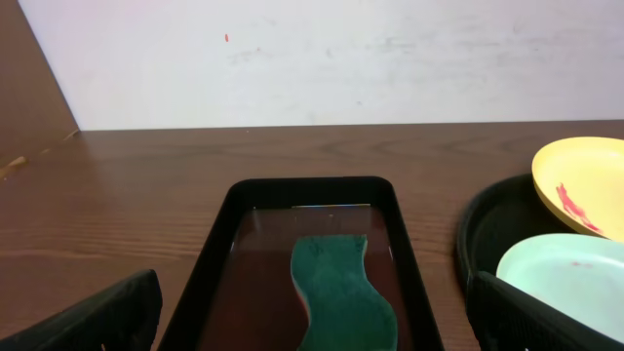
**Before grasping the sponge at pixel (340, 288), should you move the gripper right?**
Yes

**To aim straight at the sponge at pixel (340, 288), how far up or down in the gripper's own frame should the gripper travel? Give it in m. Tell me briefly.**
Just 0.122 m down.

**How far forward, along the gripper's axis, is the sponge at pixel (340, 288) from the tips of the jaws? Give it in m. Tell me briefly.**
The sponge at pixel (340, 288): 0.119 m.

